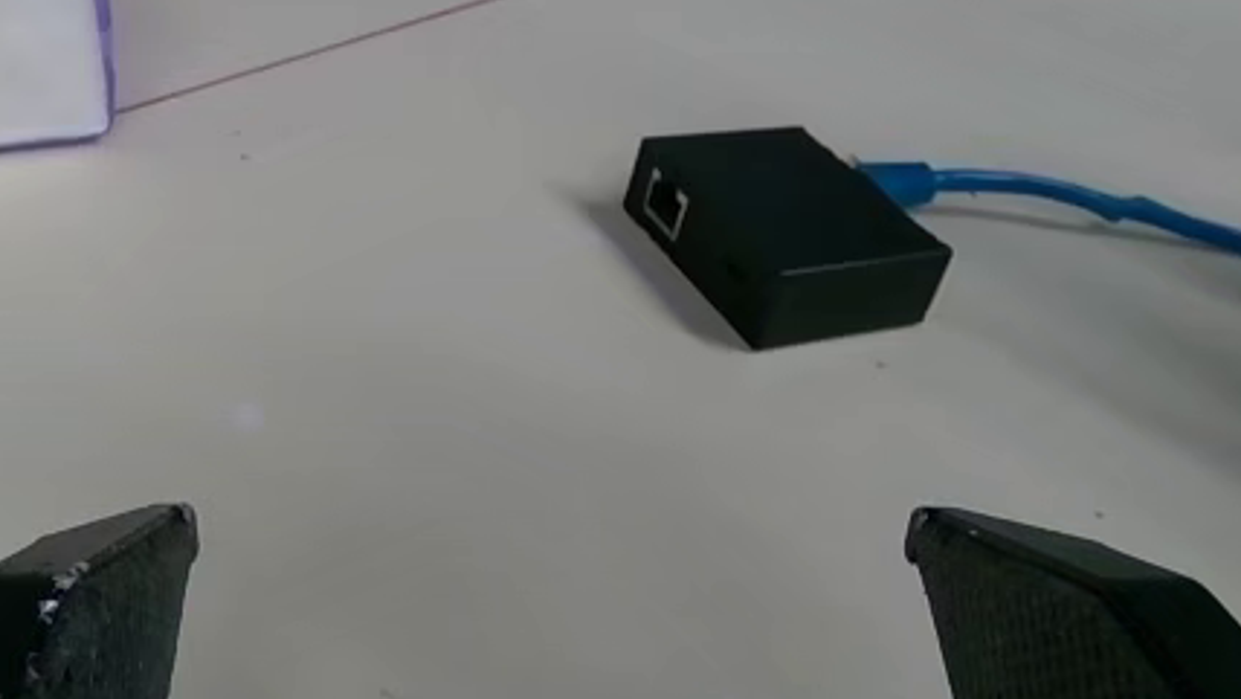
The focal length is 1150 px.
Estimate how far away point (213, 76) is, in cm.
28.5
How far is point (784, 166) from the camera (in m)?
0.25
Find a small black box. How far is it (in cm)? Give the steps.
Location: (781, 233)
Edges: (667, 136), (882, 326)
Span in the image = √((882 - 667)² + (326 - 136)²) = 287 px
Physical span ≈ 6.3 cm
Distance from the camera = focal length · physical span / span in the image = 1150 · 6.3 / 287 = 25.2 cm
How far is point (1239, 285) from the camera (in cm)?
27.0
